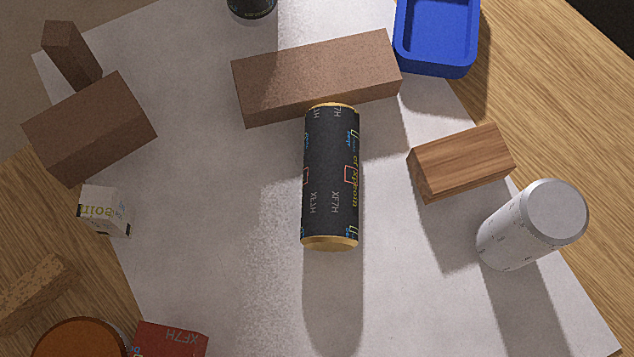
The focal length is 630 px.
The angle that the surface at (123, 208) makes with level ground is 90 deg.
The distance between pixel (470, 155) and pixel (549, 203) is 12 centimetres.
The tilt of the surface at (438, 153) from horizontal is 0 deg.
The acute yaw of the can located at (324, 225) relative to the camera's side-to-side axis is 88 deg.
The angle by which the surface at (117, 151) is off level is 90 deg.
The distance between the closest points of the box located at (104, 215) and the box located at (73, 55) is 12 centimetres.
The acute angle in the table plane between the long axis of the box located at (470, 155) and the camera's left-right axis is 20 deg.
